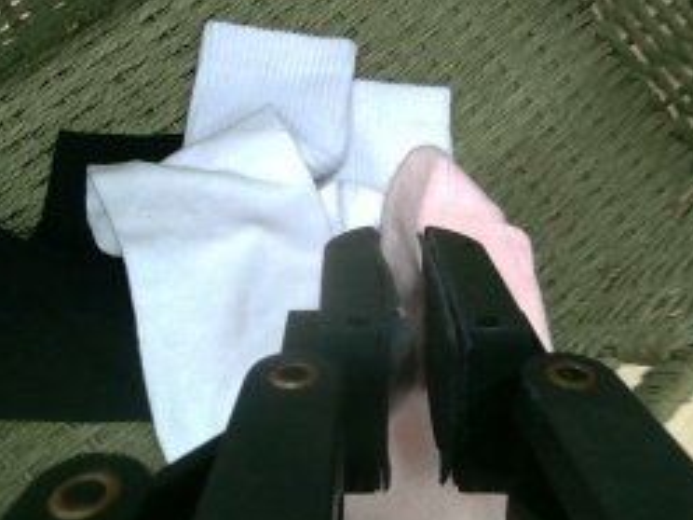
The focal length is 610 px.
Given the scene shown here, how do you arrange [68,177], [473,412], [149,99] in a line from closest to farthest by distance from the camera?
[473,412]
[68,177]
[149,99]

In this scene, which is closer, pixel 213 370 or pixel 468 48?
pixel 213 370

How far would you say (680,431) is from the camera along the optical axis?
0.303m

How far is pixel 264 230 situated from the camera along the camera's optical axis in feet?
0.777

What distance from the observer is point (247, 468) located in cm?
5.7

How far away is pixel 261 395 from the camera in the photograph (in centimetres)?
6.8

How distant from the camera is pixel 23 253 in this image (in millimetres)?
224

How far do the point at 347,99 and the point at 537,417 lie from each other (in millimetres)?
222

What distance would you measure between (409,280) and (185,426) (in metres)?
0.137

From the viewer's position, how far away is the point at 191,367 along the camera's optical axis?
0.222 meters

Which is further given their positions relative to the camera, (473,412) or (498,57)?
(498,57)

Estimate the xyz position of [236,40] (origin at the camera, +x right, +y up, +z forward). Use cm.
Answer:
(-4.9, 9.8, 26.7)

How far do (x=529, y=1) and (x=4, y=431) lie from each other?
0.315m

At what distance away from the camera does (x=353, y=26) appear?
0.953 ft

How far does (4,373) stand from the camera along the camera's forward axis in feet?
0.764

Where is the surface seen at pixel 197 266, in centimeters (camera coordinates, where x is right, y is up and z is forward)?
(-5.7, -0.3, 23.1)

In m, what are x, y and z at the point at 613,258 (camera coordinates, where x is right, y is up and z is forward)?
(0.132, 0.001, 0.301)

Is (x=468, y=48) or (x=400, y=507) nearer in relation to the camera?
(x=400, y=507)

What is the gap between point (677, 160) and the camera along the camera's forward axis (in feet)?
1.035

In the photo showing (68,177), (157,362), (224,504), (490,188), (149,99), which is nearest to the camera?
(224,504)

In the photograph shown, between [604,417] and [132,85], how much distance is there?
25.4 centimetres

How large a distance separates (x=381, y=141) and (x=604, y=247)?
12.4cm

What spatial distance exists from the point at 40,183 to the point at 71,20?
0.074 m
